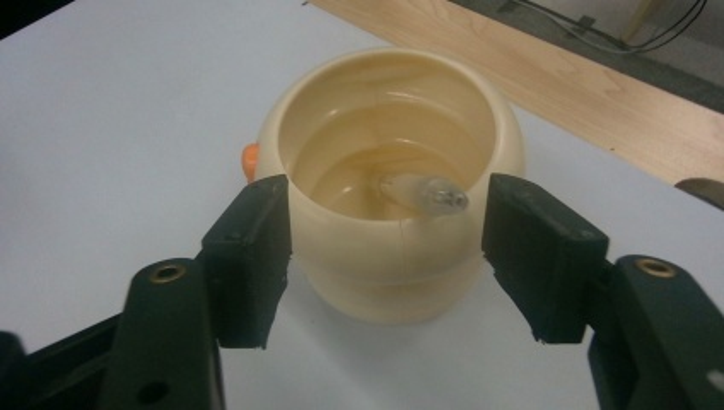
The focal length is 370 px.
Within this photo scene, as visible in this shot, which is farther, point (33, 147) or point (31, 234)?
point (33, 147)

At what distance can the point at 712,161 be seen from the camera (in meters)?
0.251

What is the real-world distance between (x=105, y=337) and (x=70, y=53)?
1.284 ft

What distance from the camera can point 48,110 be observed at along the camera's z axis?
30.5cm

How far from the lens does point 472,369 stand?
18.1 centimetres

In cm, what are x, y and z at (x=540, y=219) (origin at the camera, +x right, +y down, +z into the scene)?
(3.8, 0.3, 7.9)

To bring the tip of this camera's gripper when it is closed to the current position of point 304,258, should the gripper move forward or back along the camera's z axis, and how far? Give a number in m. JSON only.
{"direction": "forward", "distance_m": 0.023}

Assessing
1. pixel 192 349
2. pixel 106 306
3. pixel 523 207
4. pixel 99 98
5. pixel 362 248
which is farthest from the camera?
pixel 99 98

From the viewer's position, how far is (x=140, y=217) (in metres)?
0.242

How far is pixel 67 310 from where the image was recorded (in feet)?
0.704

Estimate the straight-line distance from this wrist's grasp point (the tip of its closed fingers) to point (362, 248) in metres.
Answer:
0.013

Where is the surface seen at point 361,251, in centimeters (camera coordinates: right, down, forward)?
(0.0, 1.5, 12.1)

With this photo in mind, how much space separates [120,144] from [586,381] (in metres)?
0.332

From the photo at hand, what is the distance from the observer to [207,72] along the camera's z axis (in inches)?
12.19

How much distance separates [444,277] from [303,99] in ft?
0.298

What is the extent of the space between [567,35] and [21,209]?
1498mm

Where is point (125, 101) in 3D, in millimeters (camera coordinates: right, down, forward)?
(-192, -84, 301)

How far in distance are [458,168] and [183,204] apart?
17.7cm

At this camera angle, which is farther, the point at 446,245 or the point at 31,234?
the point at 31,234

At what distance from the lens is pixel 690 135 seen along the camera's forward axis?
262mm

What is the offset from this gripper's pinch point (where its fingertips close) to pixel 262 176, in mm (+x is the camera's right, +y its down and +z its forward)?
(-45, -17, 22)

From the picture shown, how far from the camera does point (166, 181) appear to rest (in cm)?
25.5

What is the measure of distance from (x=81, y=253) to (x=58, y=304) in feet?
0.106

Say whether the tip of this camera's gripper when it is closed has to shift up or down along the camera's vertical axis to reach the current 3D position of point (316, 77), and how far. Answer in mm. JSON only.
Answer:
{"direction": "up", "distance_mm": 59}

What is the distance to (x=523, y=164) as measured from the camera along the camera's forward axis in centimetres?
13.3

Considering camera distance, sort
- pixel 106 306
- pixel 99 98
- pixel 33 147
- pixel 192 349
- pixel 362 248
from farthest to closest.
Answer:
pixel 99 98
pixel 33 147
pixel 106 306
pixel 362 248
pixel 192 349

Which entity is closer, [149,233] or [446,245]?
[446,245]
